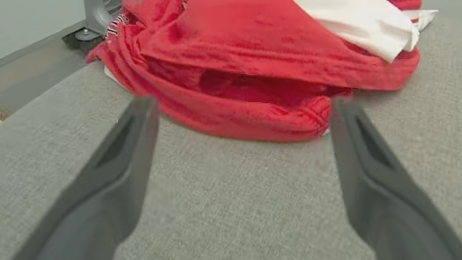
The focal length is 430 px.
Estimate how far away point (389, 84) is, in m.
0.30
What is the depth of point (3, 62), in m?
0.80
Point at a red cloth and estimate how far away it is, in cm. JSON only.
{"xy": [217, 47], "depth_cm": 26.5}
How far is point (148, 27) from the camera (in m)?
0.32
